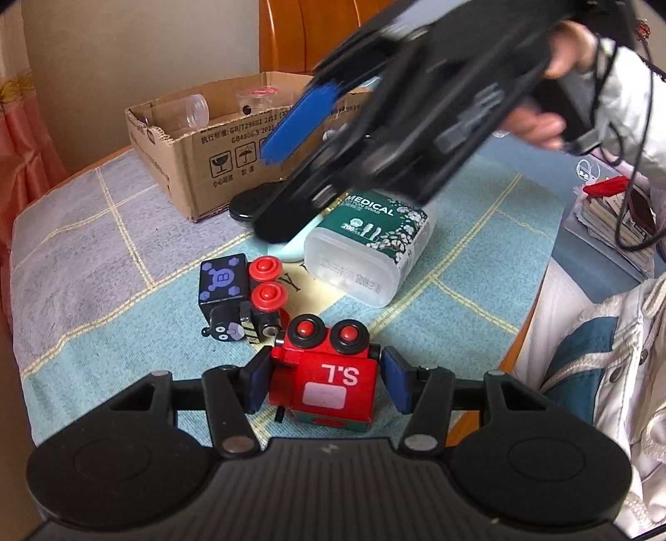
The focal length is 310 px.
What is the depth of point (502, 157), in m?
0.658
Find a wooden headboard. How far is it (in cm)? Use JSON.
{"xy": [299, 32], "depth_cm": 73.2}
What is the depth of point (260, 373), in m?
0.119
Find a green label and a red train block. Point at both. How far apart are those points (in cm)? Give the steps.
Green label: pixel (385, 224), depth ~ 18.8 cm
Red train block: pixel (324, 374), depth ~ 13.3 cm
Difference in the image plane ~ 8.4 cm
Depth difference = 18.8 - 13.3 = 5.5 cm
Total distance = sqrt(difference in the image plane**2 + depth difference**2) = sqrt(8.4**2 + 5.5**2) = 10.0 cm
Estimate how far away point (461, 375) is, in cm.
16.3
